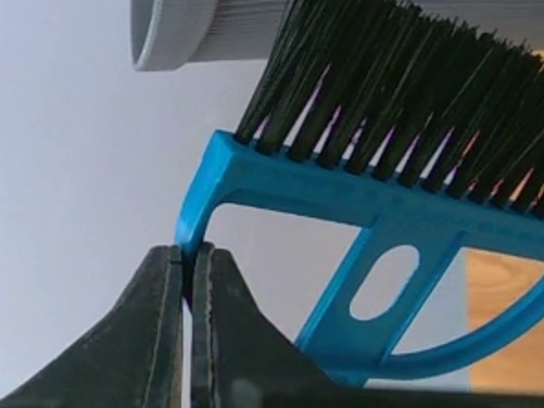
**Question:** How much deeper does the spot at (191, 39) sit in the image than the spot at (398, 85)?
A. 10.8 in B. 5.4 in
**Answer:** B

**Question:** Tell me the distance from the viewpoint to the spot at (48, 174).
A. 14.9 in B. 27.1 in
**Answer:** B

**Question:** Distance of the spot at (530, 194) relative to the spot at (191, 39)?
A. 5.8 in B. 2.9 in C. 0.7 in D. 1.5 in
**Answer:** A

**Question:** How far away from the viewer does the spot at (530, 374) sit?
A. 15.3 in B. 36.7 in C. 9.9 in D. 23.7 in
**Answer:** D

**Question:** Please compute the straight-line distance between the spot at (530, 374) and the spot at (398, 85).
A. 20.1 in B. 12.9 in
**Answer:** A

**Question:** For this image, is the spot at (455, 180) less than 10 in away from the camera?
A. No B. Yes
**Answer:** B

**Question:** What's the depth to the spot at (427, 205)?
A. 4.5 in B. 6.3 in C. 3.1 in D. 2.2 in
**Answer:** B

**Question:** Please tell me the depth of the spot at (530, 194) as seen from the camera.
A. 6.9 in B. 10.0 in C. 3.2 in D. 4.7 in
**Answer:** A

